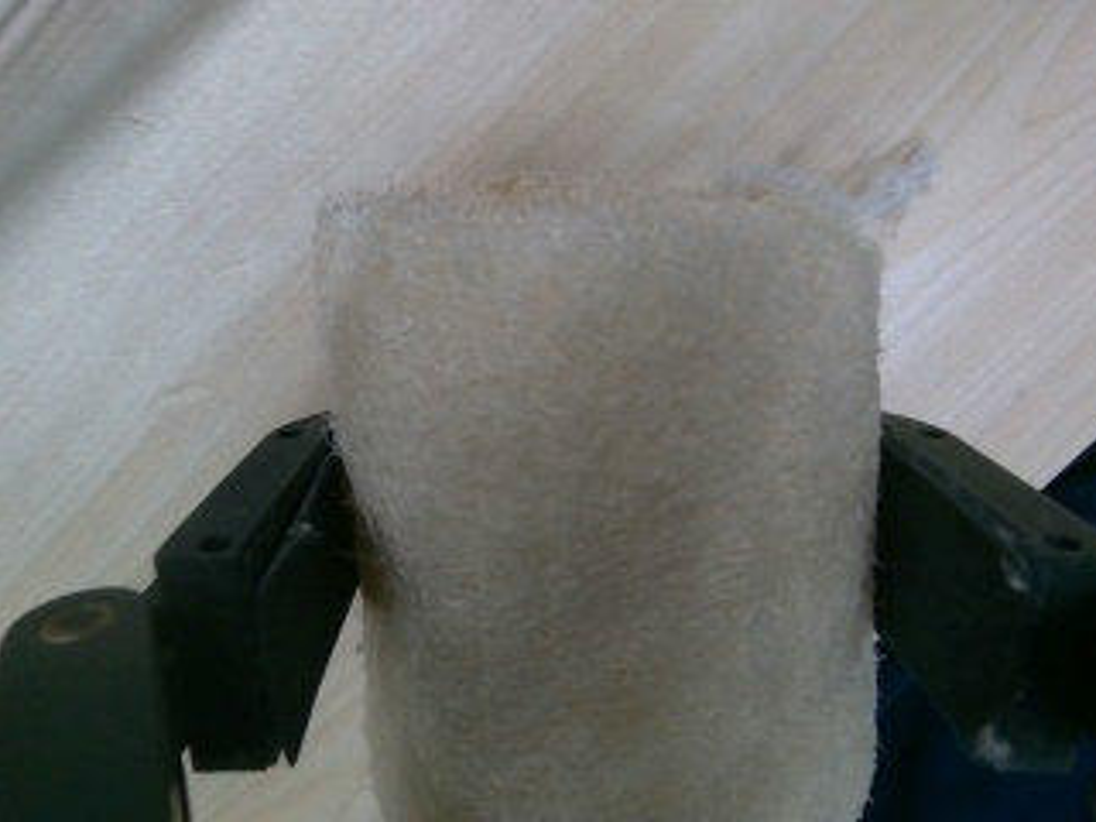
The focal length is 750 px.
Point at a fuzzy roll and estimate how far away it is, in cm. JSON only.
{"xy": [604, 515], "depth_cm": 7.1}
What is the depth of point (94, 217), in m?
0.12
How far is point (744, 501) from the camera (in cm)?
7.3
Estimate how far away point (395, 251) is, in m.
0.07
